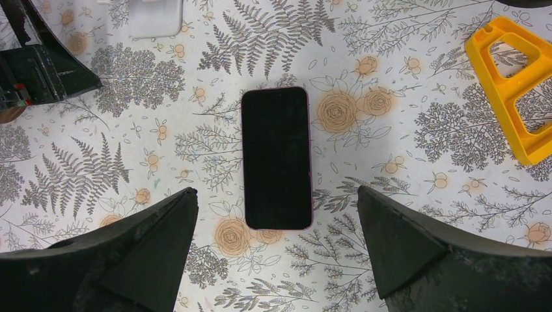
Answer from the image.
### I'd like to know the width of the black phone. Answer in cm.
7 cm.

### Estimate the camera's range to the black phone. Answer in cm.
29 cm.

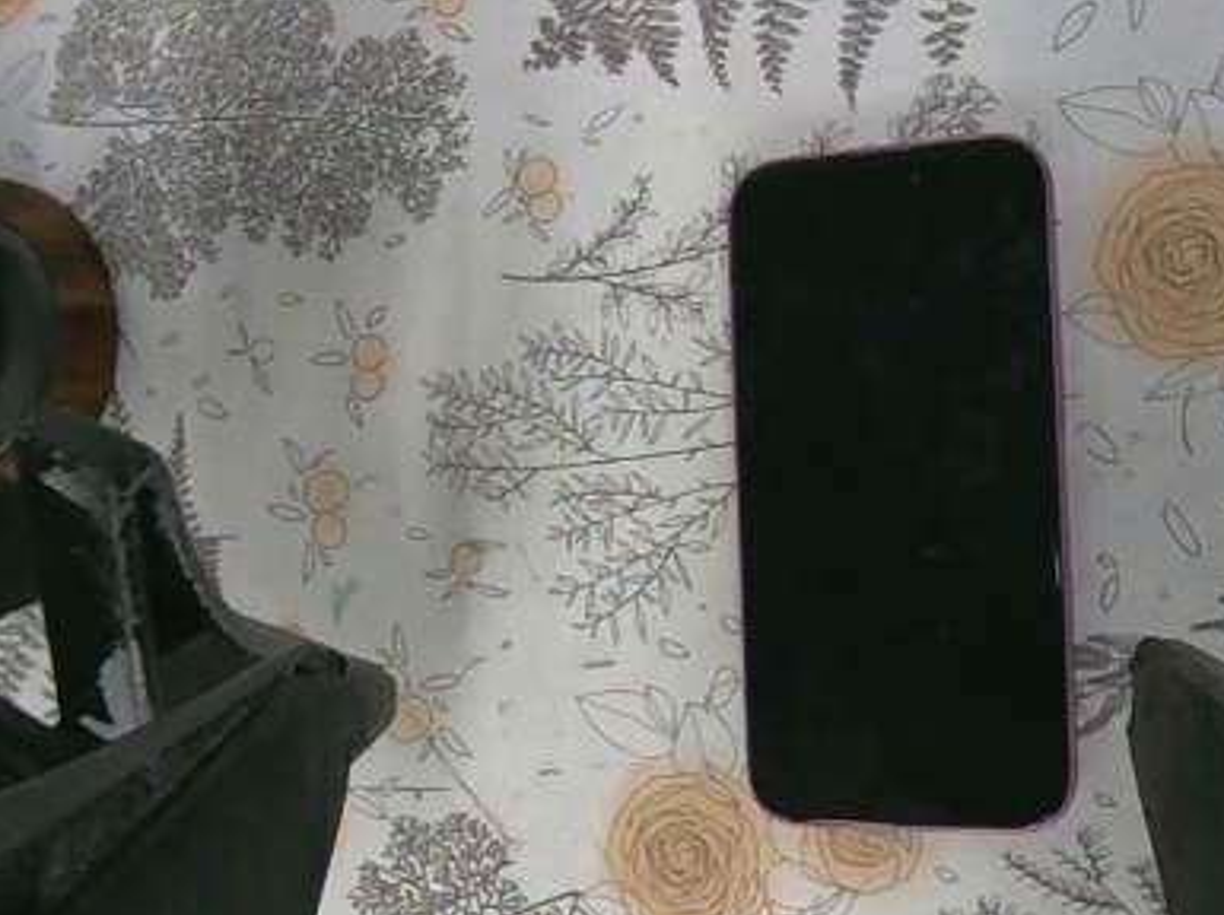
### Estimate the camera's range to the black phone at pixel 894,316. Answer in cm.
30 cm.

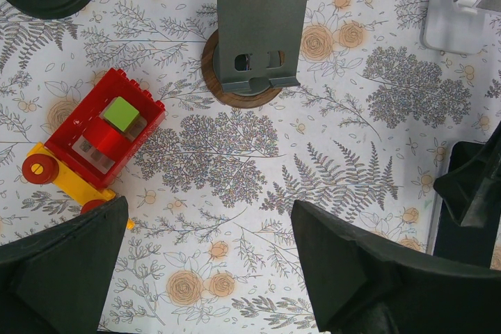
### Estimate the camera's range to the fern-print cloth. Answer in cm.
33 cm.

